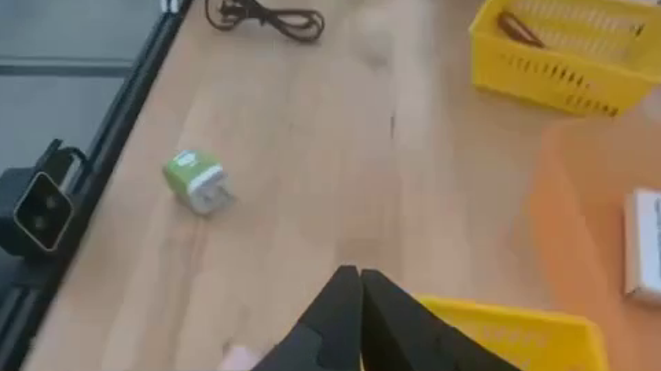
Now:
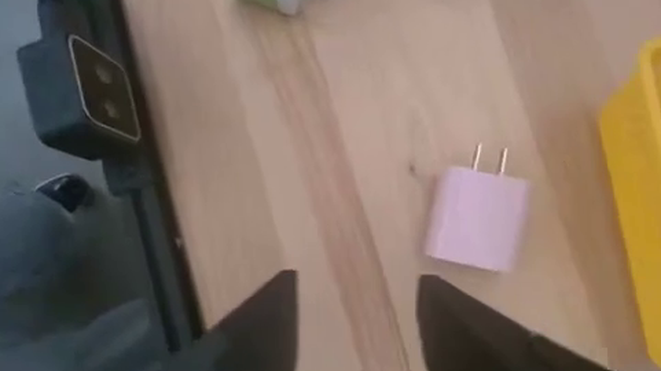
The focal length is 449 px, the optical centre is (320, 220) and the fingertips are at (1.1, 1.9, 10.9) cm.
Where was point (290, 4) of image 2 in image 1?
[201, 207]
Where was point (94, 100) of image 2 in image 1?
[27, 211]
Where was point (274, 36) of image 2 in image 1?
[184, 226]
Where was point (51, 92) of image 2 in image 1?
[4, 193]
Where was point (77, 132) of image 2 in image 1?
[3, 223]
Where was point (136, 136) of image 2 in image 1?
[49, 248]
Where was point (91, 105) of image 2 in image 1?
[22, 212]
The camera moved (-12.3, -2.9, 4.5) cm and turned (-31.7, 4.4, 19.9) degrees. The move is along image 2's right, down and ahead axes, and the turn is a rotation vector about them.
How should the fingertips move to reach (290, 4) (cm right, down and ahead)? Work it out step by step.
In image 1: (201, 207)
Lens distortion: small
Without the rotation = (201, 207) rotated by (31.7, -4.4, -19.9) degrees = (95, -12)
Parallax in x = 95 - 290 = -195 px
Pixels from centre = 95 - 320 = -225 px
Depth = (focal length * move right - pixels from centre * move ahead) / parallax = (449 * (-12.3) - (-225) * 4.5) / (-195) = (-5522.7 - (-1012.5)) / (-195) = -4510.2 / (-195) = 23.1 cm
Right of the camera = (x - centre x) * depth / focal length = (290 - 320) * 23.1 / 449 = -1.5 cm
Down from the camera = (y - centre y) * depth / focal length = (4 - 220) * 23.1 / 449 = -11.1 cm
From the fingertips = (right, down, depth) - fingertips = (-1.5, -11.1, 23.1) - (1.1, 1.9, 10.9) = (-2.6, -13.0, 12.2) cm
Between the fingers? no
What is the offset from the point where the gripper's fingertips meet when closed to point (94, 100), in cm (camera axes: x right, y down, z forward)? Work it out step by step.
In image 1: (27, 211)
Lens distortion: small
Without the rotation = (27, 211) rotated by (31.7, -4.4, -19.9) degrees = (-92, 66)
Parallax in x = -92 - 94 = -186 px
Pixels from centre = -92 - 320 = -412 px
Depth = (focal length * move right - pixels from centre * move ahead) / parallax = (449 * (-12.3) - (-412) * 4.5) / (-186) = (-5522.7 - (-1854)) / (-186) = -3668.7 / (-186) = 19.7 cm
Right of the camera = (x - centre x) * depth / focal length = (94 - 320) * 19.7 / 449 = -9.9 cm
Down from the camera = (y - centre y) * depth / focal length = (100 - 220) * 19.7 / 449 = -5.3 cm
From the fingertips = (right, down, depth) - fingertips = (-9.9, -5.3, 19.7) - (1.1, 1.9, 10.9) = (-11.0, -7.2, 8.8) cm
Between the fingers? no
